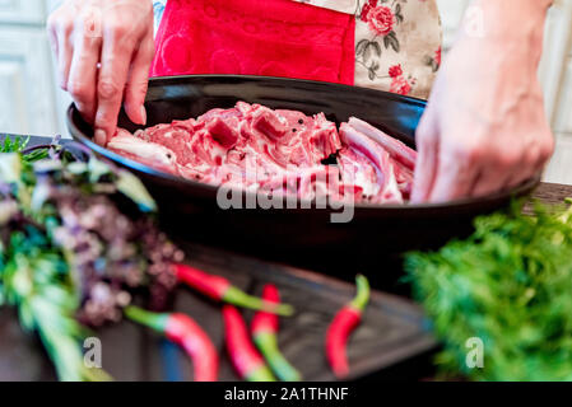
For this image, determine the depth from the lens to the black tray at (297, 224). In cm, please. The camera sees the black tray at (297, 224) at a depth of 51 centimetres.
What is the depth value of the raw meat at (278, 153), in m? The raw meat at (278, 153) lies at roughly 0.76 metres from the camera.
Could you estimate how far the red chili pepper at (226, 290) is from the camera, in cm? From the lens, the red chili pepper at (226, 290) is about 48 centimetres away.
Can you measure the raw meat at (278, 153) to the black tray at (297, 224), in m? Measured in 3D, the distance from the raw meat at (278, 153) to the black tray at (297, 224) is 0.26 metres.
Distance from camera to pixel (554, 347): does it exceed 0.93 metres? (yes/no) No
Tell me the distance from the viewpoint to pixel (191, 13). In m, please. Pixel (191, 13) appears at a camera distance of 0.83 metres.
